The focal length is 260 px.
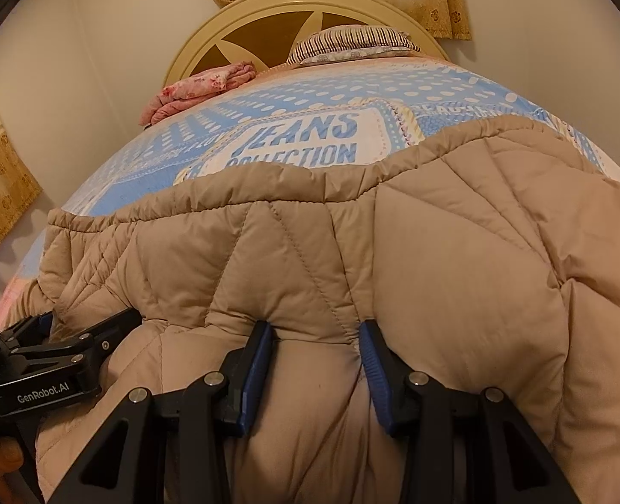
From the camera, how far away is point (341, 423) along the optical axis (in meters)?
0.077

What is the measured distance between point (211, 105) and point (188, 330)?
942 millimetres

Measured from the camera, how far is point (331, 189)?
13.0 centimetres

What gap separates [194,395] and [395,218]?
0.107 m

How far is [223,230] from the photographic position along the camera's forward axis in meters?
0.122

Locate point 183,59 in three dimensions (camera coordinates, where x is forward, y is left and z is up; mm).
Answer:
(1229, 834, 1276)

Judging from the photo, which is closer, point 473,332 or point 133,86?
point 473,332

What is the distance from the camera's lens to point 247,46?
1.185 meters

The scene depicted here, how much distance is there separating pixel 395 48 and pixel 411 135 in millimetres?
1005

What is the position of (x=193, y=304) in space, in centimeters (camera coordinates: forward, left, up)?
(12.3, 6.0, -2.7)

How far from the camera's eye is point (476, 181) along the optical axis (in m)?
0.101

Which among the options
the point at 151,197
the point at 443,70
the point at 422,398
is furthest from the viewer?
the point at 443,70

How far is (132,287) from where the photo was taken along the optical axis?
13.8cm

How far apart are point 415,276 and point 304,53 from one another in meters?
1.309

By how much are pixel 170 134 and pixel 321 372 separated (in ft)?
2.570

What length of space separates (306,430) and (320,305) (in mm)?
54

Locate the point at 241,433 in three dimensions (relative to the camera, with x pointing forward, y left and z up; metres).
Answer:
(0.062, 0.021, -0.054)

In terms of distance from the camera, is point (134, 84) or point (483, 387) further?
point (134, 84)

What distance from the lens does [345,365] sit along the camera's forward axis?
97 mm

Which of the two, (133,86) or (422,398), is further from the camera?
(133,86)

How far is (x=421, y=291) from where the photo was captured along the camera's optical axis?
0.311 feet

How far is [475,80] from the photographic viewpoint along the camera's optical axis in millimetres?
454

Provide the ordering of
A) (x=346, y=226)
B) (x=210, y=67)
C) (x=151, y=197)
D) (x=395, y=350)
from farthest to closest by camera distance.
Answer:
(x=210, y=67) → (x=151, y=197) → (x=346, y=226) → (x=395, y=350)
